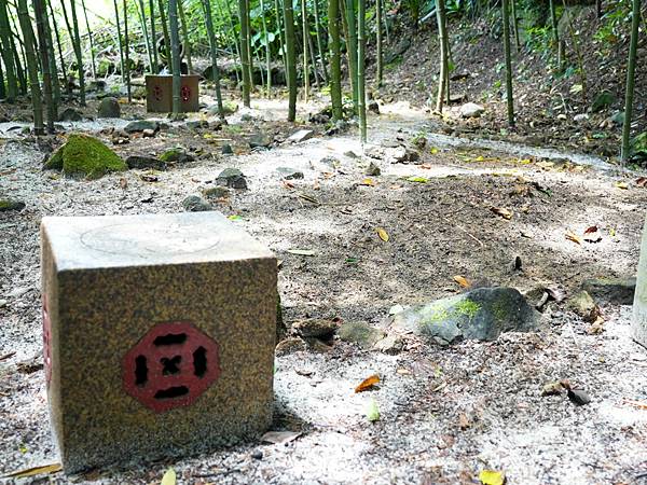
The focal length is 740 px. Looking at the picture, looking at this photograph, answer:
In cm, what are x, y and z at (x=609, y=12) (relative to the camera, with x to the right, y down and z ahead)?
(333, -268, 866)

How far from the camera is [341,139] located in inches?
244

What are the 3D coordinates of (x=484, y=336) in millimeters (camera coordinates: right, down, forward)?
(585, 342, 2703)

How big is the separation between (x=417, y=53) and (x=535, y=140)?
536 cm

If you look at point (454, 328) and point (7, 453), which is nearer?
point (7, 453)

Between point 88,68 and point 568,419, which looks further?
point 88,68

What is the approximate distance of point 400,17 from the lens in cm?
1295

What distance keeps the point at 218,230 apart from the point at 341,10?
7.73 meters

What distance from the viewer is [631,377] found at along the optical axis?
2.46 metres

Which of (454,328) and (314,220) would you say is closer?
(454,328)

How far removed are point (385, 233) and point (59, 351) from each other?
228cm

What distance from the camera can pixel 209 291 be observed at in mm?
1885

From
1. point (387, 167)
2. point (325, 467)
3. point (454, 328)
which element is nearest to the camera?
point (325, 467)

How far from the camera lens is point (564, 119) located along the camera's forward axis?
740 centimetres

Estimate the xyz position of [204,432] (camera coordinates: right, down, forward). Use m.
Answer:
(-0.32, 0.51, 2.00)

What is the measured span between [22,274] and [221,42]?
11.9m

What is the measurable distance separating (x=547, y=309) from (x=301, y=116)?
5.69m

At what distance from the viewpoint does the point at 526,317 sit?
2.79 meters

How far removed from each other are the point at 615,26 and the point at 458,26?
3575mm

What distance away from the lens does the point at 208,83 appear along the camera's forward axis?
41.5 ft

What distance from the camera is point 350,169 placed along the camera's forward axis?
518 centimetres

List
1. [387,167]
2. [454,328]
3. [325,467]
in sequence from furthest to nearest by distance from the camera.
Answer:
[387,167] → [454,328] → [325,467]

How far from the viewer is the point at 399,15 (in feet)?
42.7
